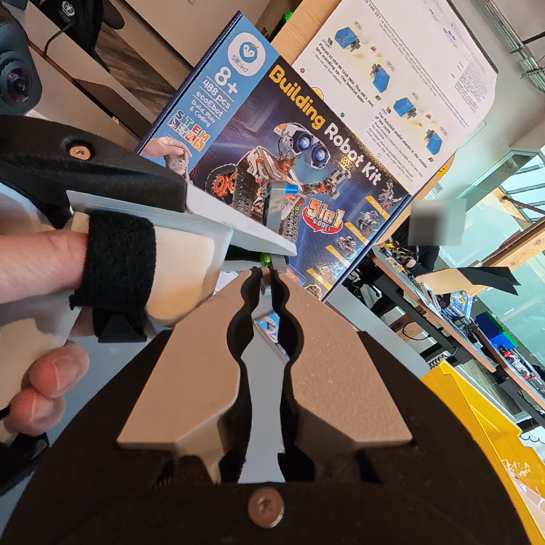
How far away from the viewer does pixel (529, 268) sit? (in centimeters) 412.4
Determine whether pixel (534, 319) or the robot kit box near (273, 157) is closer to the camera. robot kit box near (273, 157)
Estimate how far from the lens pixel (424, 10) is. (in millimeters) 498
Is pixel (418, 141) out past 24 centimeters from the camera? Yes
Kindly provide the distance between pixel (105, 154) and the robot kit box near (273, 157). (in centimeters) 32.6
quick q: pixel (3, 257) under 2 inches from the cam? No
